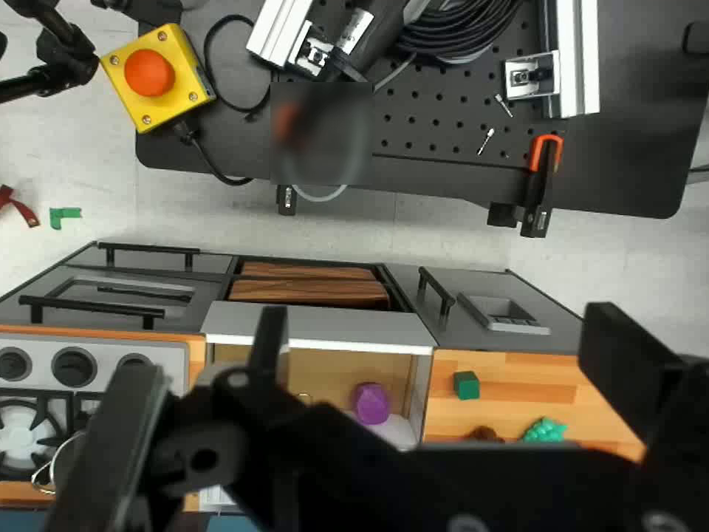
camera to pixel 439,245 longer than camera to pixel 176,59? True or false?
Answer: True
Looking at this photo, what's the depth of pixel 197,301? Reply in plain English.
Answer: The camera sees pixel 197,301 at a depth of 0.95 meters.
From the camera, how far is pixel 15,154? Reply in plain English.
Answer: Looking through the camera, pixel 15,154 is about 1.22 meters away.
